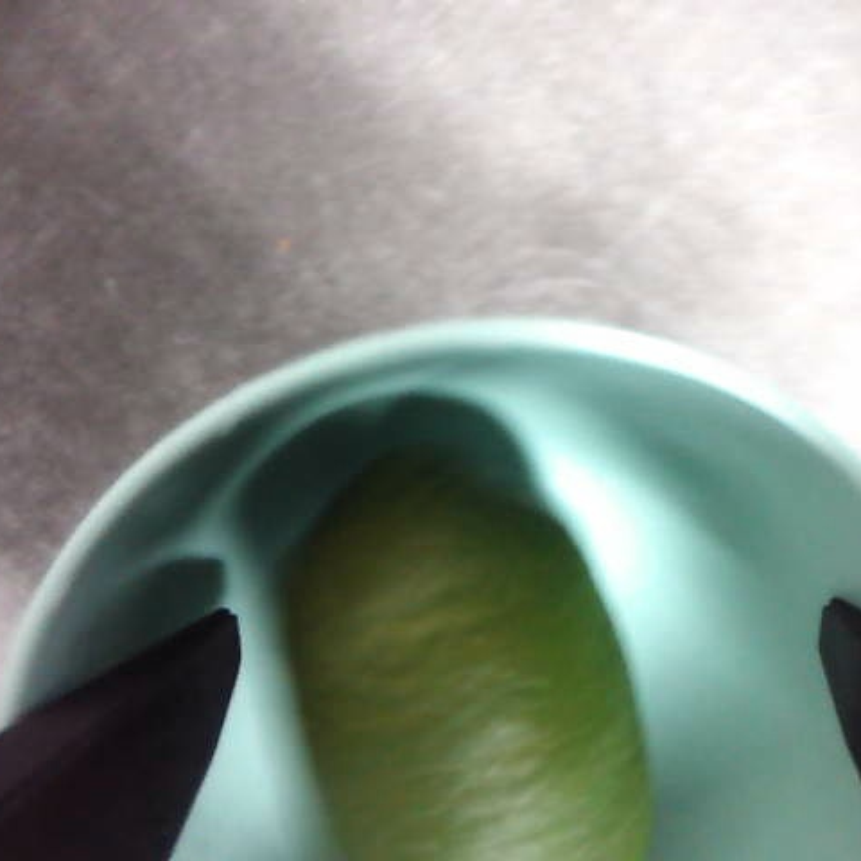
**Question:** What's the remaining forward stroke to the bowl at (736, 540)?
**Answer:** 2.6 cm.

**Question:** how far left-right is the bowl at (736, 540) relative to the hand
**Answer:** Right 3.6 cm.

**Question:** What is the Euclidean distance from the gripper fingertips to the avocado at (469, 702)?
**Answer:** 1.8 cm.

